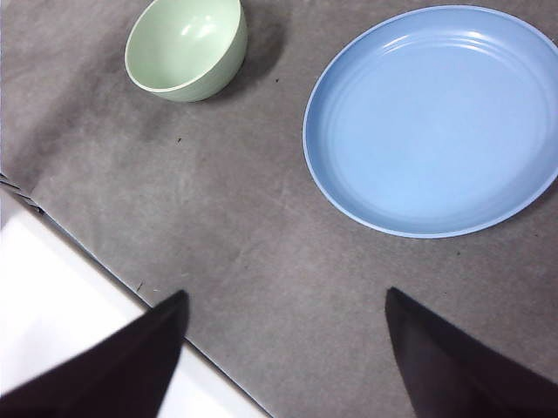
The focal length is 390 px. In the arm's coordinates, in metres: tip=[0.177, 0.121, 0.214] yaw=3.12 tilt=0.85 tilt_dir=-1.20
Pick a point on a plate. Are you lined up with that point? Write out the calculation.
Plate: at (432, 122)
Going straight down, the gripper lands at: (390, 345)
Gap right in the picture ≈ 0.052 m
Gap up in the picture ≈ 0.174 m
Picture right, in the arm's axes = (cos(yaw), sin(yaw)) = (cos(3.12), sin(3.12)) = (-1.000, 0.022)
Picture up, in the arm's axes = (-sin(yaw), cos(yaw)) = (-0.022, -1.000)
Move = gap right × picture right + gap up × picture up = 0.052 × (-1.000, 0.022) + 0.174 × (-0.022, -1.000) = (-0.056, -0.173) m
New position = tip + move = (0.177, 0.121) + (-0.056, -0.173) = (0.121, -0.052) m
Distance to move = √((-0.056)² + (-0.173)²) = 0.182 m
Lined up (within 0.02 m)? 0.182 ≥ 0.02, so no
